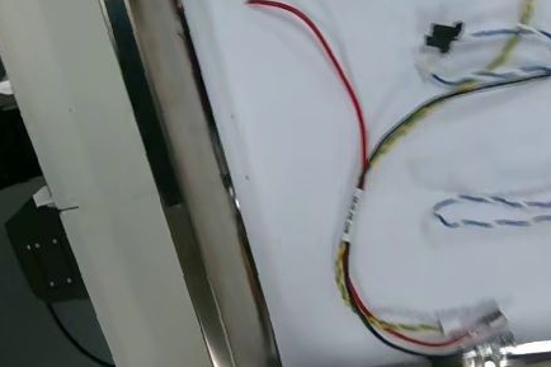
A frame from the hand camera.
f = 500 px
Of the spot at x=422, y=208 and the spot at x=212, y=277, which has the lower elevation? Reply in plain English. Of the spot at x=422, y=208 and the spot at x=212, y=277, the spot at x=422, y=208 is lower.
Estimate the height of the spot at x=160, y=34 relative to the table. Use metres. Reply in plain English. Relative to the table, the height of the spot at x=160, y=34 is 0.019 m.
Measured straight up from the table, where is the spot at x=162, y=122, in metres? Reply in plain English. The spot at x=162, y=122 is 0.030 m above the table.
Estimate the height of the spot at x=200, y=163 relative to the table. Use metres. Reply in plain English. Measured up from the table, the spot at x=200, y=163 is at 0.018 m.
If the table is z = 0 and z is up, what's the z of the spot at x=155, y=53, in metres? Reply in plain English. The spot at x=155, y=53 is 0.024 m above the table.
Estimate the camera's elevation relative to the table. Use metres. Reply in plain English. The lens's height over the table is 0.214 m.
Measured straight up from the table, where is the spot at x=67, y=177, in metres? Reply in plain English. Relative to the table, the height of the spot at x=67, y=177 is 0.000 m.
